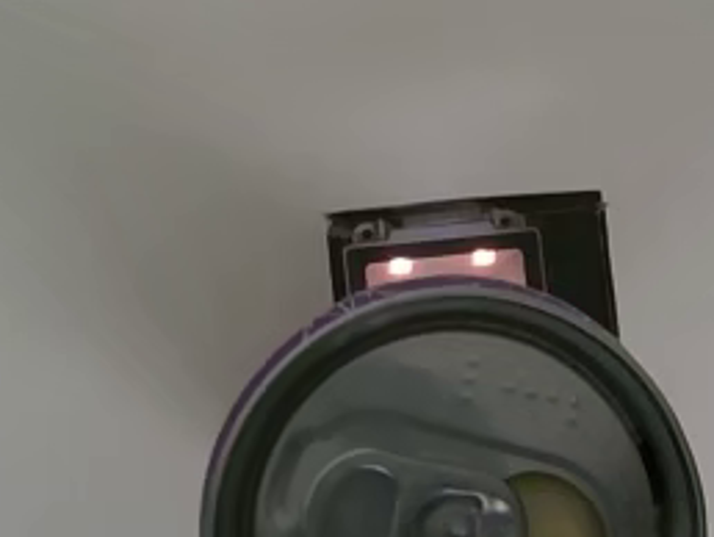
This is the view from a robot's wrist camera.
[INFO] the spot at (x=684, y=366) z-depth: 27.3 cm
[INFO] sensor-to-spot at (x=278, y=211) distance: 27.2 cm
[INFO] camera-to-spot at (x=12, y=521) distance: 26.6 cm
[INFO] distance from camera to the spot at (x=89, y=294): 27.0 cm
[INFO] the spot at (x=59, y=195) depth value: 27.1 cm
